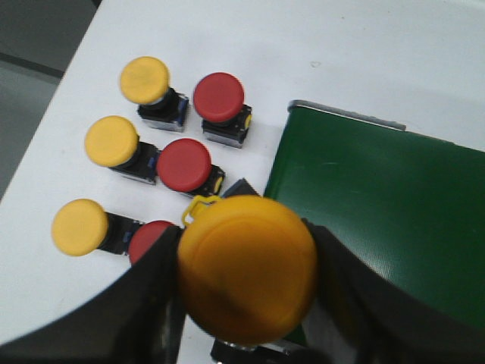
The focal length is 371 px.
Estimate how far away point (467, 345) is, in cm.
6.0
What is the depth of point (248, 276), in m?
0.10
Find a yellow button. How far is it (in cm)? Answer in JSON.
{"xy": [246, 268], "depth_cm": 10.0}
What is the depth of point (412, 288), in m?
0.23
